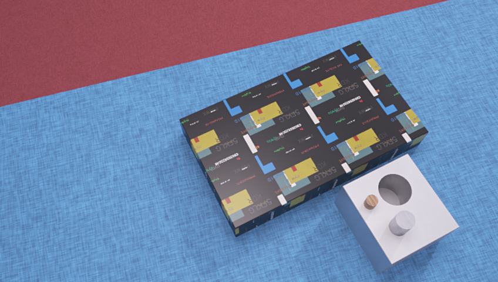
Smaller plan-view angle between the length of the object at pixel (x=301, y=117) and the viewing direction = 63 deg
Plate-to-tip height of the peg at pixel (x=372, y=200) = 1.2 cm
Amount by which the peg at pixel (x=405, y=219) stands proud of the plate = 2.6 cm
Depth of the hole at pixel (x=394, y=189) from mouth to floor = 4.4 cm
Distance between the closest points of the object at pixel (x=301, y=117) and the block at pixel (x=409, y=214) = 1.5 cm
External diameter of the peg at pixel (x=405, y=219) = 1.9 cm
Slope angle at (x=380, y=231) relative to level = 0 deg
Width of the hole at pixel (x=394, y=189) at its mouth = 3.5 cm
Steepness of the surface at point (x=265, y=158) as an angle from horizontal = 0 deg
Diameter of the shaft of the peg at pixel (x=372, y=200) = 1.2 cm
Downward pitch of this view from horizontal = 65 deg
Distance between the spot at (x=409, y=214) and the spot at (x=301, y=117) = 16.5 cm
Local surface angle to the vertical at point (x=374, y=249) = 0 deg
